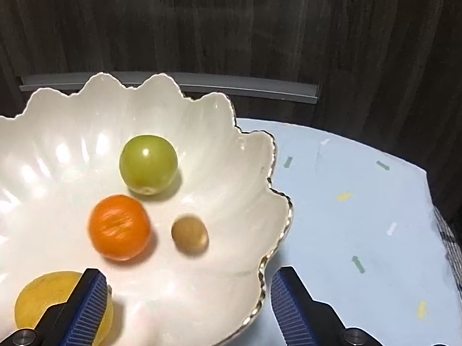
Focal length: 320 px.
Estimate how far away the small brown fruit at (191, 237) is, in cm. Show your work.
Real size ≈ 3.0 cm
Edges: (182, 216), (199, 255)
Size in the image = √((199 − 182)² + (255 − 216)²) = 43 px
Distance from the camera = focal length × real size ÷ size in the image = 320 × 3.0 ÷ 43 = 22.3 cm
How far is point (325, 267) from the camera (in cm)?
22.5
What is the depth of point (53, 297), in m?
0.161
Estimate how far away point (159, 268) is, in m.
0.231
